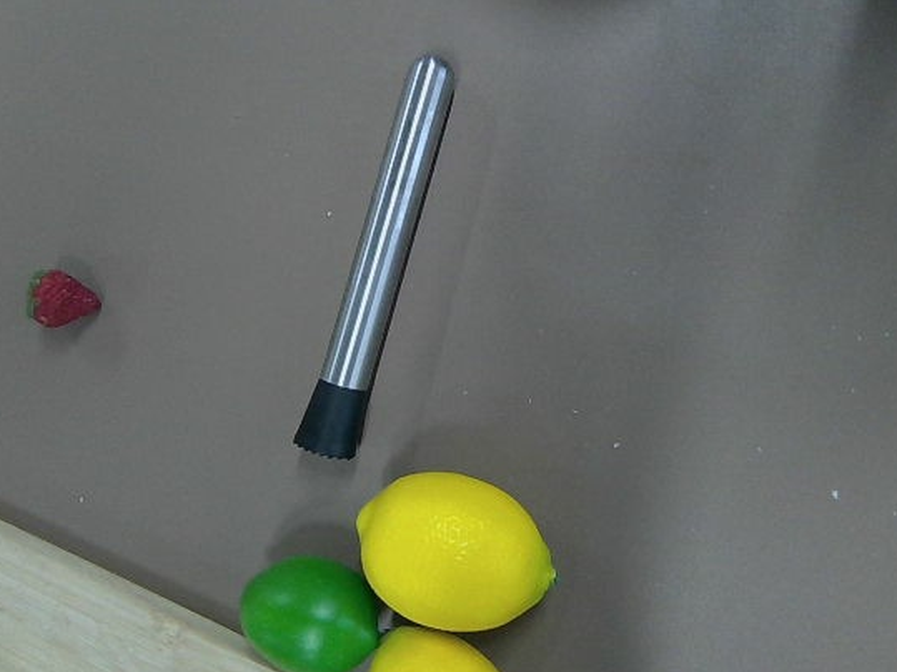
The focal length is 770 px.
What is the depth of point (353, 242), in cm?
40.7
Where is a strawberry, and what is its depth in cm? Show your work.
Location: (59, 301)
Edges: (64, 273), (64, 323)
Size in pixels = 323 - 273 = 50 px
Real size ≈ 2.8 cm
Depth = focal length · real size / size in pixels = 770 · 2.8 / 50 = 43.1 cm
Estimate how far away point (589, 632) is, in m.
0.367
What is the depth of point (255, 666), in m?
0.389
